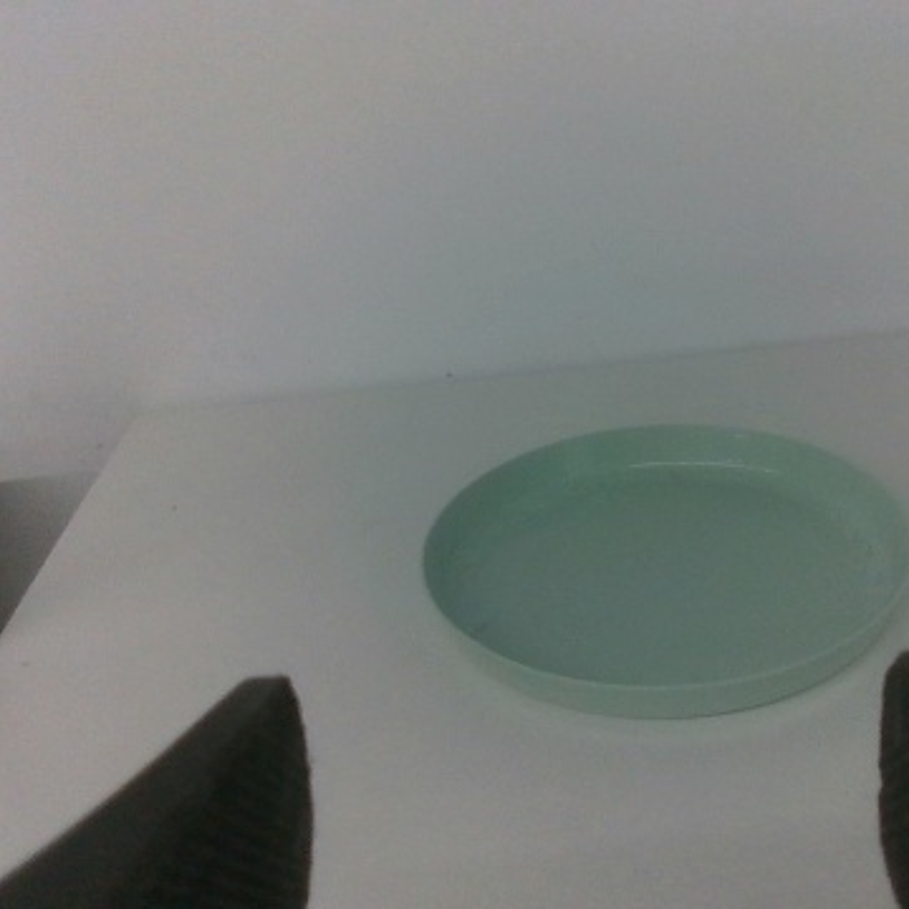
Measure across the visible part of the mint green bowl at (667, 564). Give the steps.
Actual size ≈ 18.5 cm
Edge pixels: (425, 571), (905, 571)
Size in pixels = 905 − 425 = 480 px
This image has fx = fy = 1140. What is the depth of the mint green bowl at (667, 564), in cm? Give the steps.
Depth = focal length × actual size / size in pixels = 1140 × 18.5 / 480 = 43.9 cm
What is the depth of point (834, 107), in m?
0.606
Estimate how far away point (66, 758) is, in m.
0.392
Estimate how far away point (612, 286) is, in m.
0.645
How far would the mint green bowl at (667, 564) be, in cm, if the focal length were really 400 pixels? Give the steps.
Depth = focal length × actual size / size in pixels = 400 × 18.5 / 480 = 15.4 cm
